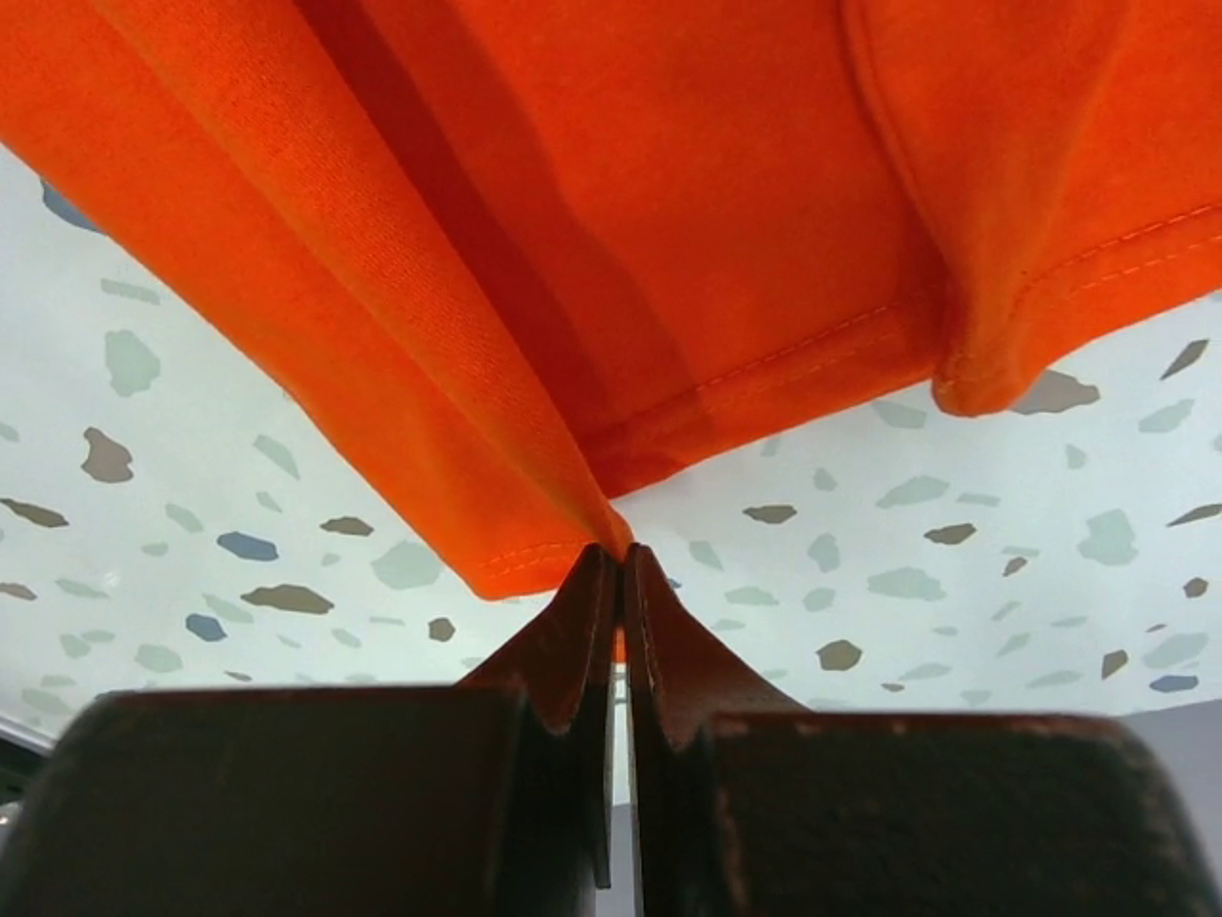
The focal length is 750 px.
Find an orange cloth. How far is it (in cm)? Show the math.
Pixel: (554, 249)
Edges: (186, 298), (1186, 298)
Apparent span = 1186 - 186 = 1000 px
True span ≈ 17.9 cm
Depth = focal length × true span / apparent span = 750 × 17.9 / 1000 = 13.4 cm
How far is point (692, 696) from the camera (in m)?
0.08
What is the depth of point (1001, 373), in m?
0.14
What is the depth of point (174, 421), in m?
0.17
